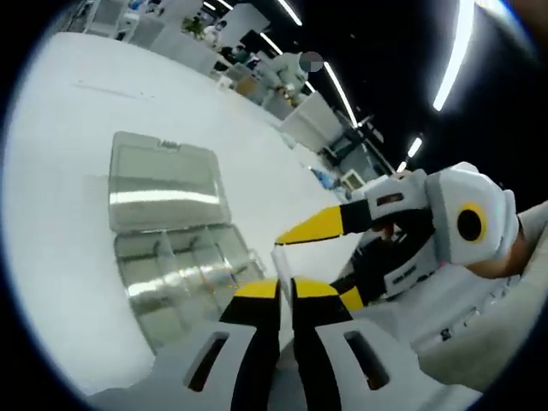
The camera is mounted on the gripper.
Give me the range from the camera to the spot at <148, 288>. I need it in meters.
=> 0.137 m
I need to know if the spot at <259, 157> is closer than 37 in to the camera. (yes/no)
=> yes
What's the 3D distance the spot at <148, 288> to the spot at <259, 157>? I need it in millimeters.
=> 523 mm
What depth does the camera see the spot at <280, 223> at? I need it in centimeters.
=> 42.9 cm
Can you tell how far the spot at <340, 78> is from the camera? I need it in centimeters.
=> 366.4 cm
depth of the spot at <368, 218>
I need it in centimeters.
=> 11.9 cm
